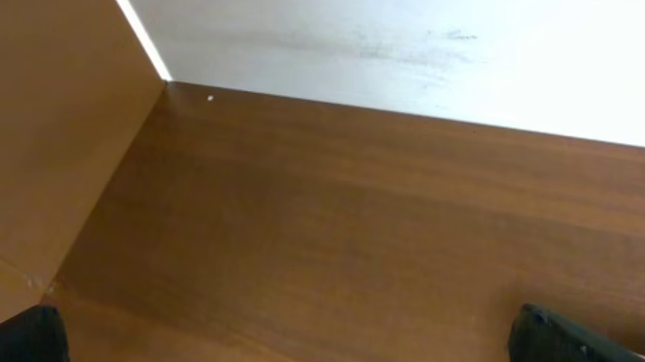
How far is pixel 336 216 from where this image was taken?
0.686 meters

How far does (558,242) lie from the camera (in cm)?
62.7

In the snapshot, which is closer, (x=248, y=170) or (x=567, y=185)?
(x=567, y=185)

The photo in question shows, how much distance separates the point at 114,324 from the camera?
2.090ft

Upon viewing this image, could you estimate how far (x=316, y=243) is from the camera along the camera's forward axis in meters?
0.666

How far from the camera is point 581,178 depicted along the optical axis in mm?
671

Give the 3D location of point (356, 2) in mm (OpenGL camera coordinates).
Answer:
(45, 240, -608)

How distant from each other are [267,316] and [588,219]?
1.483ft

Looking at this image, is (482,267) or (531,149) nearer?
(482,267)

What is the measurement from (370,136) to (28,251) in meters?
0.553

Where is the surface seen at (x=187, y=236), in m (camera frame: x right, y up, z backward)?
(-0.209, -0.086, -0.697)

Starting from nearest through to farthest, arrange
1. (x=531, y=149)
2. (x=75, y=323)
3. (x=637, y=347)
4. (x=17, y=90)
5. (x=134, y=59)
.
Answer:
(x=637, y=347), (x=17, y=90), (x=75, y=323), (x=531, y=149), (x=134, y=59)

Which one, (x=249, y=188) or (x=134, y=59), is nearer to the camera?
(x=249, y=188)

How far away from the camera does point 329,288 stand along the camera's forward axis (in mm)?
628

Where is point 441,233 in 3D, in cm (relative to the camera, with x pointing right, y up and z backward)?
(16.6, -7.3, -65.1)

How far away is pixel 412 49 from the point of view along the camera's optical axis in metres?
0.653

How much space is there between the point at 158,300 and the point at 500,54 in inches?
23.03

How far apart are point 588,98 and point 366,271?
38.6 centimetres

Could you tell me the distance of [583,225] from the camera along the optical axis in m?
0.634

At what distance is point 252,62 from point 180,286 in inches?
15.25

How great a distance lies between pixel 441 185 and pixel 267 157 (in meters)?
0.281

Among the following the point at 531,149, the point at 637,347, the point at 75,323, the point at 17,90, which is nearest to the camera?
the point at 637,347

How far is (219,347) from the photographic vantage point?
1.981 ft
